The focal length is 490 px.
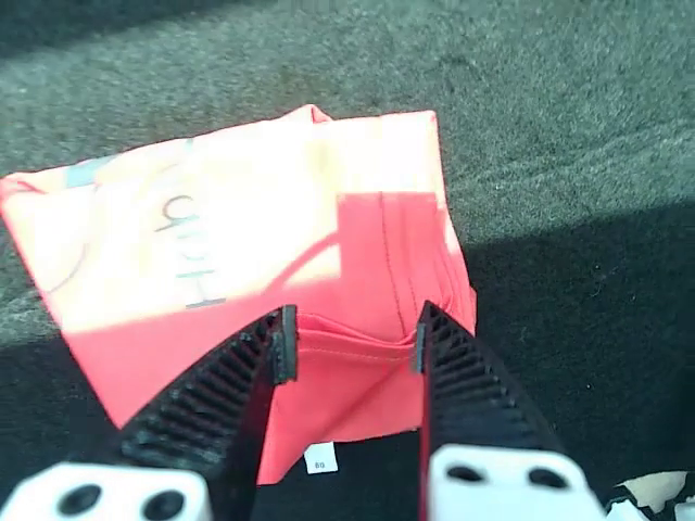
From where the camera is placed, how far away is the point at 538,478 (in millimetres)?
80

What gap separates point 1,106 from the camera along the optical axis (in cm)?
21.8

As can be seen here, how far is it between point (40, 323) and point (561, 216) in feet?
0.815

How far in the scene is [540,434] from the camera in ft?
0.292

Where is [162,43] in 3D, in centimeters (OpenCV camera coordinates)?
(-7.9, -9.1, 21.1)

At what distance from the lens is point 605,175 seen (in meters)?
0.211

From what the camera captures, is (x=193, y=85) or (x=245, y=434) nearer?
(x=245, y=434)

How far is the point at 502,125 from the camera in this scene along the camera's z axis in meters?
0.209

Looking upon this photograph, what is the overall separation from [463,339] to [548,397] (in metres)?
0.140

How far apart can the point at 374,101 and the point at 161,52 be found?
94 mm

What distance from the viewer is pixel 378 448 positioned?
0.245 metres

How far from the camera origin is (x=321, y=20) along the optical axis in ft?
0.677

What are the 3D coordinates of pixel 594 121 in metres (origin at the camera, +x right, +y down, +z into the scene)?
(0.104, -0.057, 0.207)

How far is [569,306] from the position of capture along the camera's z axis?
0.743 feet

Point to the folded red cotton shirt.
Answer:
(250, 250)

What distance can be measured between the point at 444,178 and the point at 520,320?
0.075 metres

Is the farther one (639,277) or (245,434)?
(639,277)

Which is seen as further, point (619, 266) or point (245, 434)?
point (619, 266)
